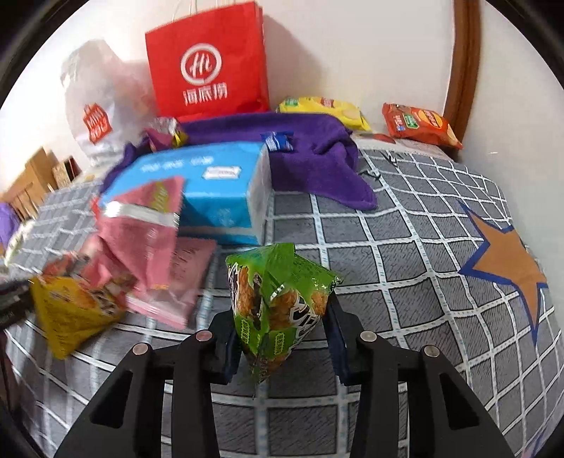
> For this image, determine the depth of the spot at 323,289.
3.6 inches
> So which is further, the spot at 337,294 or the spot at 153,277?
the spot at 337,294
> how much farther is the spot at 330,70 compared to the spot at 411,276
8.7 inches
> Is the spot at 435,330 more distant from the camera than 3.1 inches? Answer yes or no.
yes
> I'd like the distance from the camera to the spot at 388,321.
5.0 inches
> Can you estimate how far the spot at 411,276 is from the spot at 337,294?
2.5 inches
